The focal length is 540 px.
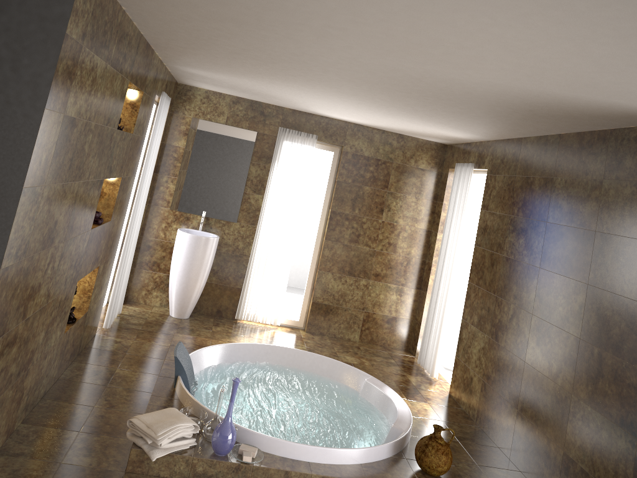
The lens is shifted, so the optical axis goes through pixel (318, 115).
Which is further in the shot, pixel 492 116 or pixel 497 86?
pixel 492 116

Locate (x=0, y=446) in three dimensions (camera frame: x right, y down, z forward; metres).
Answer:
(-1.69, 1.76, 2.86)

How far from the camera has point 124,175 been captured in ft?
14.5

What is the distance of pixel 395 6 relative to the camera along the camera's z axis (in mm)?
2248

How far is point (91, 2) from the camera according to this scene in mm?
2690

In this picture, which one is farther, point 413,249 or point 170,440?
point 413,249

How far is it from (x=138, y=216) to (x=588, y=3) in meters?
4.65

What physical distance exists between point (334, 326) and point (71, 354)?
310 centimetres

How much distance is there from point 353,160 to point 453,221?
1357mm

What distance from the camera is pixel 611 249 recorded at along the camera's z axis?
11.4ft

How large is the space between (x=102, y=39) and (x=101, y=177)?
3.66 feet

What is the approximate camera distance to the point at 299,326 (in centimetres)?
630

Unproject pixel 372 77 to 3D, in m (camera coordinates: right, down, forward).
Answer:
(0.37, -0.26, 3.72)

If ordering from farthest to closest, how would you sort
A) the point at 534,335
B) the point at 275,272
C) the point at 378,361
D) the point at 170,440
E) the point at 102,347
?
the point at 275,272
the point at 378,361
the point at 102,347
the point at 534,335
the point at 170,440

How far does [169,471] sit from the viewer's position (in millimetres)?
2907

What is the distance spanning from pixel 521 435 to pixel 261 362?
214 centimetres

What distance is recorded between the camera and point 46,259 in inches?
114

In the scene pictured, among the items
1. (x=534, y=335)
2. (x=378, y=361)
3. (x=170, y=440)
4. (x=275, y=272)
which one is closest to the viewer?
(x=170, y=440)

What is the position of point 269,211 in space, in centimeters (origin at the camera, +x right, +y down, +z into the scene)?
(-57, 112, 622)

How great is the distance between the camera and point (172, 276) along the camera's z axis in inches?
226

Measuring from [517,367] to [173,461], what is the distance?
266cm

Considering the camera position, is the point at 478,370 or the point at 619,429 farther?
the point at 478,370

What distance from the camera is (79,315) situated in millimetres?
4083
